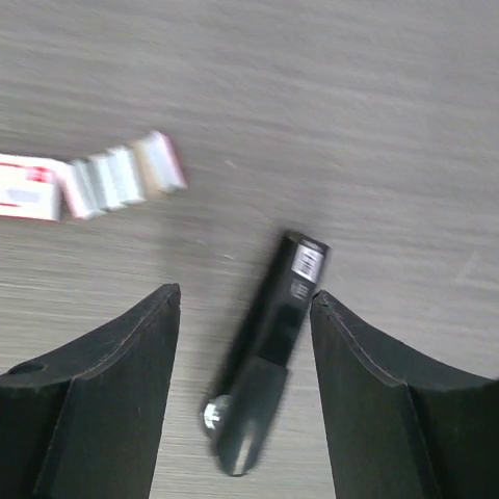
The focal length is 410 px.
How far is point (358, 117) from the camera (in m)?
0.30
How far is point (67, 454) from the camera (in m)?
0.06
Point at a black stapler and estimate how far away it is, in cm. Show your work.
Position in the image: (270, 348)
Edges: (218, 467), (305, 235)
Apparent size = √((305 - 218)² + (467 - 235)²) = 248 px
Physical size ≈ 14.2 cm
Depth = focal length × physical size / apparent size = 410 × 14.2 / 248 = 23.5 cm
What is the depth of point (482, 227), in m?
0.31
